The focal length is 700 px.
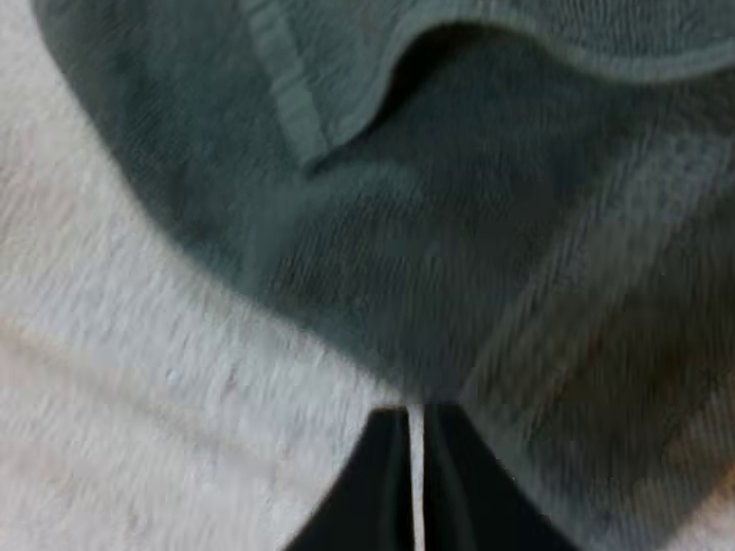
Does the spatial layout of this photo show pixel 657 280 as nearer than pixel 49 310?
Yes

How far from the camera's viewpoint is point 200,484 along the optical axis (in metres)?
0.27

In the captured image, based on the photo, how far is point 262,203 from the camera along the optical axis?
10.60 inches

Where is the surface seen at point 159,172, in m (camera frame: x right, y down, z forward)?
(-0.090, -0.047, 0.291)

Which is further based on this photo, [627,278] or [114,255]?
[114,255]

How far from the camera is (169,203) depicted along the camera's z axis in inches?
11.30

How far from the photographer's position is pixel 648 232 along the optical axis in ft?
0.70

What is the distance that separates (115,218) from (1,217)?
64 millimetres

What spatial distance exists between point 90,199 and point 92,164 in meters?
0.01

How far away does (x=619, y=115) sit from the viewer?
0.22m

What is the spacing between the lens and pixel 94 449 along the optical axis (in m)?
0.29

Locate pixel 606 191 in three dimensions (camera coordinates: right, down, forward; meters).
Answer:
(0.072, -0.030, 0.220)

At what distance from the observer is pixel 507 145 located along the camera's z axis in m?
0.23

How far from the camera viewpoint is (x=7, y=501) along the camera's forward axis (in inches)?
12.20

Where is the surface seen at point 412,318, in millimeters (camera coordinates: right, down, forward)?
(13, 11, 242)

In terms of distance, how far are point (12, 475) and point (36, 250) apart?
0.327ft

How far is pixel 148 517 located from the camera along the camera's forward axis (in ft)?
0.92

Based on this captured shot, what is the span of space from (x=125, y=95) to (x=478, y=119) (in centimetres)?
15.6

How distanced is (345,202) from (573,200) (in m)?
0.08

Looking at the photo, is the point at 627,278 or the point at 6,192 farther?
the point at 6,192

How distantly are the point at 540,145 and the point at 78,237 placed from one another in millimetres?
200
